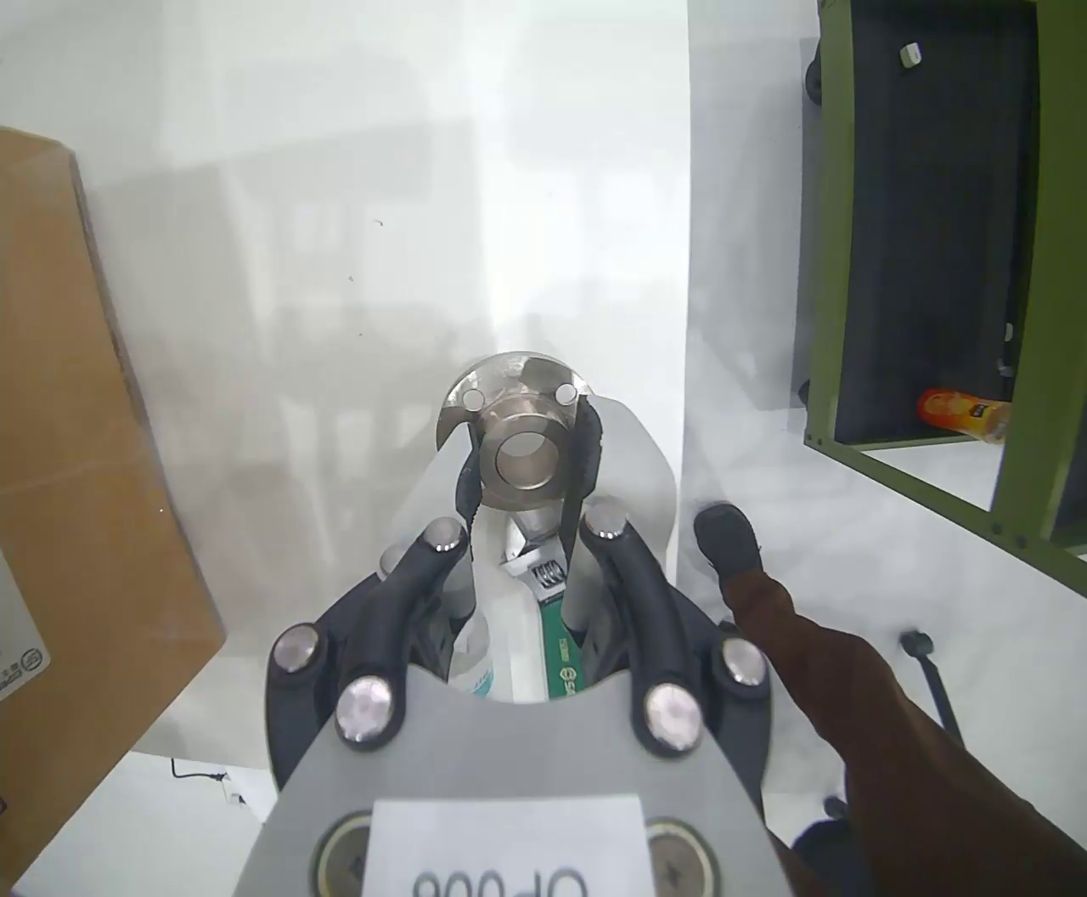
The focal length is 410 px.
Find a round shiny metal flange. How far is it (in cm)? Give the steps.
Pixel: (519, 400)
Endpoints: (488, 505), (528, 352)
Apparent size = sqrt((528 - 488)^2 + (505 - 352)^2) = 158 px
True size ≈ 5.1 cm
Depth = focal length * true size / apparent size = 410 * 5.1 / 158 = 13.2 cm
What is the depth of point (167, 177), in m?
0.143
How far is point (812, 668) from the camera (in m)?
0.557
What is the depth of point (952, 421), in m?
0.566
